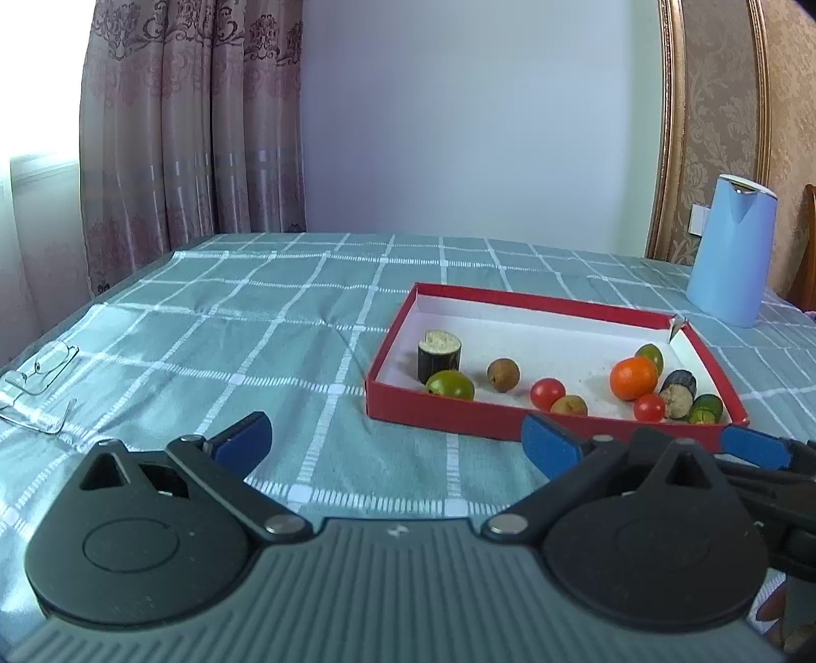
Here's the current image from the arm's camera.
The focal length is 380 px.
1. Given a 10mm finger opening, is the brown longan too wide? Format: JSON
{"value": true}
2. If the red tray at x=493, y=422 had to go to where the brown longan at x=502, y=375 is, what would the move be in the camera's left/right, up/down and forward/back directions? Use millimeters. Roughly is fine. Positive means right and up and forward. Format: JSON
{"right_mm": 19, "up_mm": 24, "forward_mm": 50}
